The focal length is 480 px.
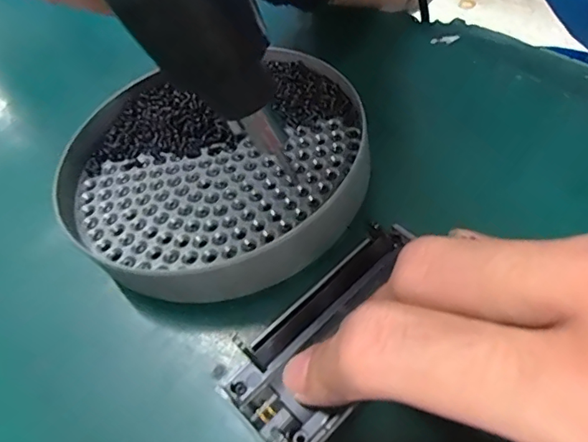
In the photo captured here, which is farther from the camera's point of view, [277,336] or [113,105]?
[113,105]

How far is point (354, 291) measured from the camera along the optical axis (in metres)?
0.152

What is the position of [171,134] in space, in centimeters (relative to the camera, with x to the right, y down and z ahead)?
(-4.8, -3.5, 20.9)

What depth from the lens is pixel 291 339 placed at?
0.481 feet

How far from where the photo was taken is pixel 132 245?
18.0cm

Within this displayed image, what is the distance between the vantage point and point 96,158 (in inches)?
8.29

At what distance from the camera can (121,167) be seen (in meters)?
0.207

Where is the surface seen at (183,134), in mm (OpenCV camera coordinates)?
(-43, -35, 208)

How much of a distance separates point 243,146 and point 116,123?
0.186 ft

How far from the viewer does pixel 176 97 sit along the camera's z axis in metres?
0.217

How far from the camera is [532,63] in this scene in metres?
0.205

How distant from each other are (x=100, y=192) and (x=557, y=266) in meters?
0.170

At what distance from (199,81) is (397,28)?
106mm

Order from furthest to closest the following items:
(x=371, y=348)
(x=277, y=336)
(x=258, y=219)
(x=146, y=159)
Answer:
(x=146, y=159), (x=258, y=219), (x=277, y=336), (x=371, y=348)

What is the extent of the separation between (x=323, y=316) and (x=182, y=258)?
5.4cm

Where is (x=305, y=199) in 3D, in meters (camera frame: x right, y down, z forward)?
(0.005, -0.008, 0.175)

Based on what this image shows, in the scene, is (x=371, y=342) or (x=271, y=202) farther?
(x=271, y=202)

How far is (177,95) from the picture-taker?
21.8 cm

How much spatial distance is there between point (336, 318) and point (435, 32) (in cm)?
16.6

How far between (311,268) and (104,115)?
4.45 inches

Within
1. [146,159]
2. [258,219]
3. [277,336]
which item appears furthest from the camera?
[146,159]

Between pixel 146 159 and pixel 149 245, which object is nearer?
pixel 149 245

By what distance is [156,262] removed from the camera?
173 mm
